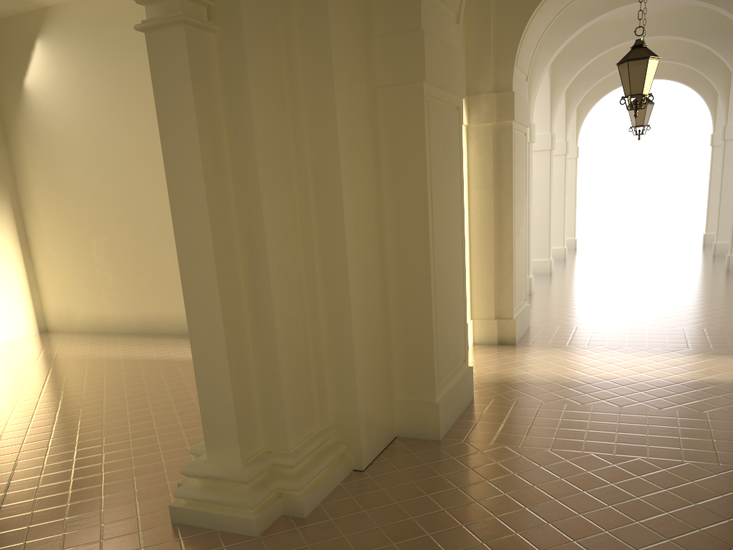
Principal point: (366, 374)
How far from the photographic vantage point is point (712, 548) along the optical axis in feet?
14.6

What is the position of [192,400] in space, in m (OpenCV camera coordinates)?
(-2.43, 0.36, 8.79)

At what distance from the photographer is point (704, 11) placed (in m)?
15.7

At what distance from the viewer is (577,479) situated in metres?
5.64

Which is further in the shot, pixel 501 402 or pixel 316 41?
pixel 501 402

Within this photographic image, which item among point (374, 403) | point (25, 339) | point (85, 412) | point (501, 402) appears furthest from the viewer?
point (25, 339)

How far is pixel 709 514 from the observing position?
4906 millimetres

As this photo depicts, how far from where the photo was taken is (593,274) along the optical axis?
18.2 m

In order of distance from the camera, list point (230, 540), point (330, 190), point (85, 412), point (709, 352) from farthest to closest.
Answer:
point (709, 352)
point (85, 412)
point (330, 190)
point (230, 540)

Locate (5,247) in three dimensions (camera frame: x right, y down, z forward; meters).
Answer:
(-8.13, -2.87, 14.11)

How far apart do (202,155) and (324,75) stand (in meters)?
1.35

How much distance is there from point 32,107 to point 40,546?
11858 millimetres

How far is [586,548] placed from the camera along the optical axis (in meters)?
4.56

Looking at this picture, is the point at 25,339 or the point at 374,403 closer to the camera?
the point at 374,403

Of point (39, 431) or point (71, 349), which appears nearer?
point (39, 431)

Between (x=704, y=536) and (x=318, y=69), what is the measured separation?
15.5 ft

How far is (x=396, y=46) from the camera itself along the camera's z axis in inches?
230

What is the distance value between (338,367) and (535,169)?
14.7 m

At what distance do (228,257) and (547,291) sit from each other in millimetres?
12290

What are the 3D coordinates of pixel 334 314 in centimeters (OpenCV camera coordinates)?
(-29, -55, 577)

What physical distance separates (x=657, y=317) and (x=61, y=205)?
41.9ft

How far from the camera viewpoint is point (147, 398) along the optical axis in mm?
9042

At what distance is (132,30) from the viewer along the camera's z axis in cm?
1200
